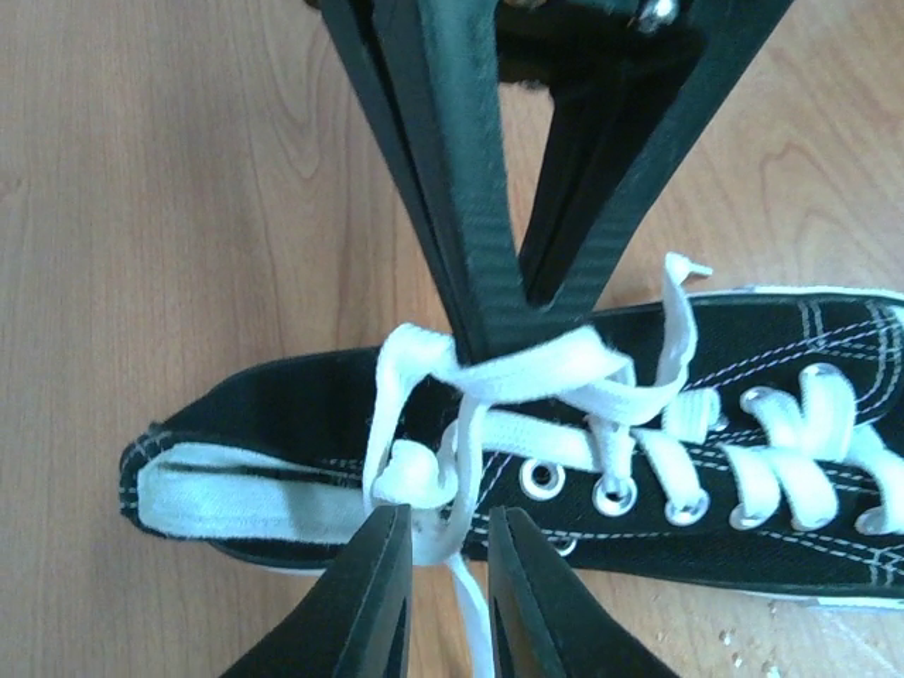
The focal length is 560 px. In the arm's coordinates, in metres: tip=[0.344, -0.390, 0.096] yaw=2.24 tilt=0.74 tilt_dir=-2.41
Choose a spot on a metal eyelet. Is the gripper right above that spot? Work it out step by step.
Metal eyelet: pixel (541, 476)
Where the gripper would land: (454, 538)
Offset right in the image ≈ 0.019 m
Offset up in the image ≈ 0.013 m
Image right, in the arm's axes = (cos(yaw), sin(yaw)) = (cos(2.24), sin(2.24)) = (-0.620, 0.784)
Image up, in the arm's axes = (-sin(yaw), cos(yaw)) = (-0.784, -0.620)
Move = offset right × image right + offset up × image up = 0.019 × (-0.620, 0.784) + 0.013 × (-0.784, -0.620) = (-0.022, 0.007) m
New position = tip + move = (0.344, -0.390) + (-0.022, 0.007) = (0.322, -0.383) m
Length of the move = √((-0.022)² + 0.007²) = 0.023 m
Lined up (within 0.02 m)? 0.023 ≥ 0.02, so no
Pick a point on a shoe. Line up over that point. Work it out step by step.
Shoe: pixel (745, 472)
Where the gripper would land: (454, 538)
Offset right in the image ≈ 0.065 m
Offset up in the image ≈ 0.014 m
Image right, in the arm's axes = (cos(yaw), sin(yaw)) = (cos(2.24), sin(2.24)) = (-0.620, 0.784)
Image up, in the arm's axes = (-sin(yaw), cos(yaw)) = (-0.784, -0.620)
Move = offset right × image right + offset up × image up = 0.065 × (-0.620, 0.784) + 0.014 × (-0.784, -0.620) = (-0.051, 0.042) m
New position = tip + move = (0.344, -0.390) + (-0.051, 0.042) = (0.293, -0.348) m
Length of the move = √((-0.051)² + 0.042²) = 0.066 m
Lined up before moving (within 0.02 m)? 0.066 ≥ 0.02, so no
